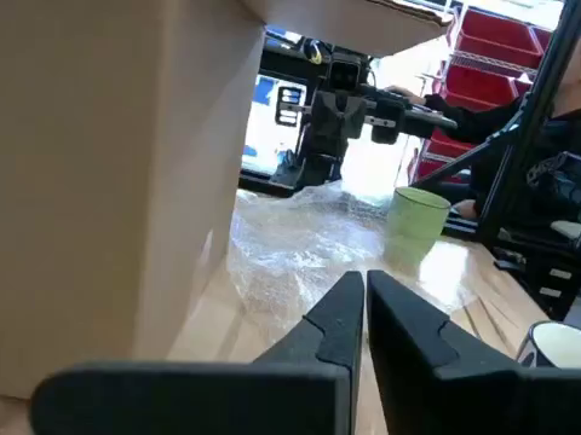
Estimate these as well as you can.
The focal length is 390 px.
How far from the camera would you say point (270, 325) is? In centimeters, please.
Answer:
34.6 cm
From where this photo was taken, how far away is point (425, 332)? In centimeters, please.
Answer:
6.6 cm
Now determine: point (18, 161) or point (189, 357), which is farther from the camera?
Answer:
Point (189, 357)
